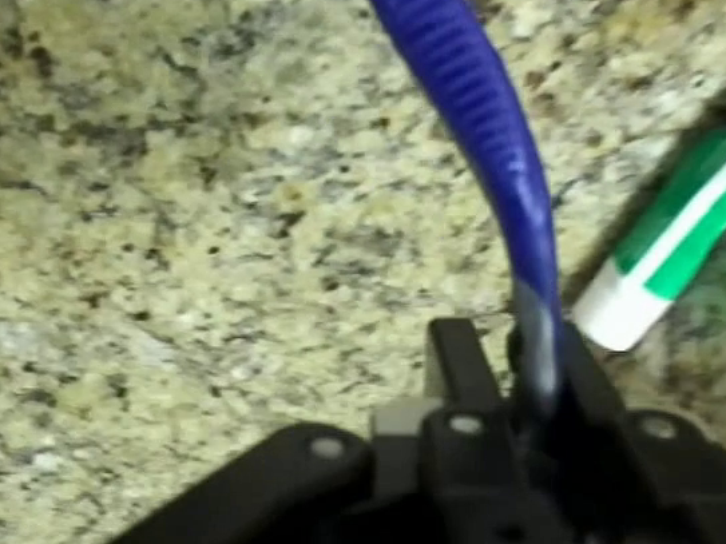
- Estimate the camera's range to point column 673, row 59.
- 11.0 inches.
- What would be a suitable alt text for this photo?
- A black robotic gripper holds a blue-handled object beside a green and white tube on a speckled counter.
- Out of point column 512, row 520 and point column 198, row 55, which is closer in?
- Point column 512, row 520.
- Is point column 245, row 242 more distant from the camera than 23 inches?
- No.
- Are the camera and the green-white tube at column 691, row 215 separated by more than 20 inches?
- No.
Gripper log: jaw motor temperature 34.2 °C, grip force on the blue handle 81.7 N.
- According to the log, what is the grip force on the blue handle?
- 81.7 N
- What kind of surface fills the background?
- A speckled, granite-like countertop
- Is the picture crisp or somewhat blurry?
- It is somewhat blurry, with soft edges and little fine detail.
